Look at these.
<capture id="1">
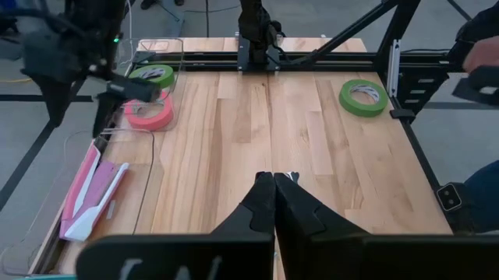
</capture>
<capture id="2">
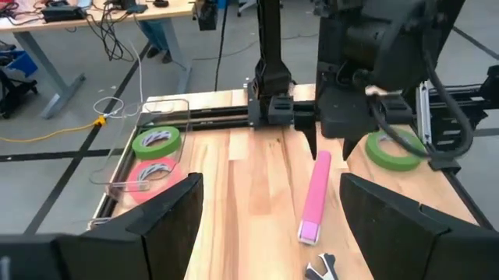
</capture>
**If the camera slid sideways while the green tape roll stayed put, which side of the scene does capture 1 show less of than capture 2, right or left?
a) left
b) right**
b

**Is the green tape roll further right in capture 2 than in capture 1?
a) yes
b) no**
b

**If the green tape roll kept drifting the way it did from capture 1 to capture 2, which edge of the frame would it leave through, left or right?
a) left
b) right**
a

